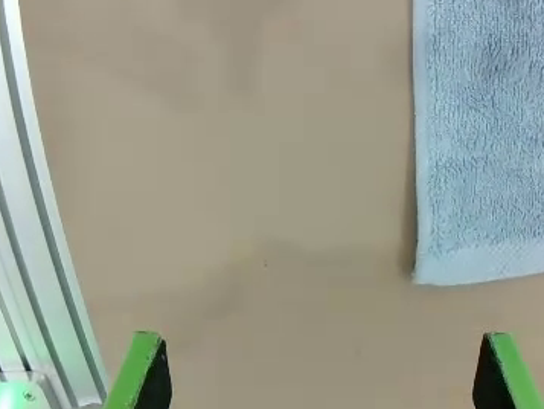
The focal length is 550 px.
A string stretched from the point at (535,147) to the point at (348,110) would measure 8 centimeters.
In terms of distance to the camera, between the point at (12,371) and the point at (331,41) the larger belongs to the point at (12,371).
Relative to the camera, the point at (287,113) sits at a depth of 21 centimeters.
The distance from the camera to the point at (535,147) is 21 centimeters.
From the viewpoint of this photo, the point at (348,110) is 21 centimeters away.
